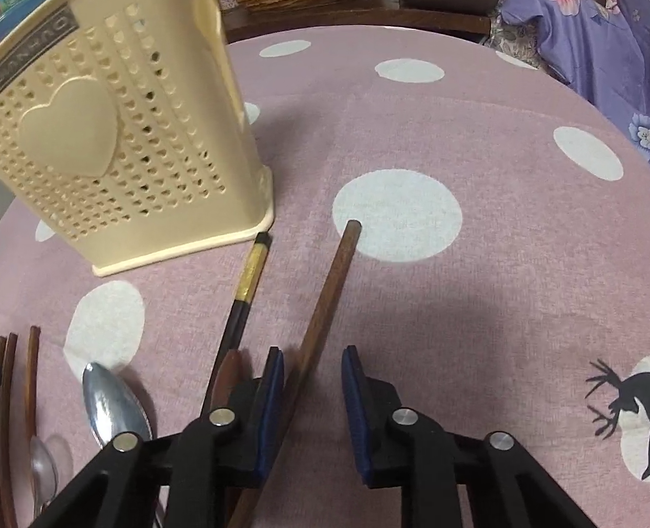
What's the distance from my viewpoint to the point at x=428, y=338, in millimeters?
130 millimeters
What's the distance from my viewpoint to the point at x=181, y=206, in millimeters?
149 millimeters
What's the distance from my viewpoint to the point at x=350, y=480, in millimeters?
102 millimeters
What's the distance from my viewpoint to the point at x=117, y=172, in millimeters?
123 millimeters
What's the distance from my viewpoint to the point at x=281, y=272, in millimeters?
159 millimeters
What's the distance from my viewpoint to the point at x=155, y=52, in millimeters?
83 millimeters
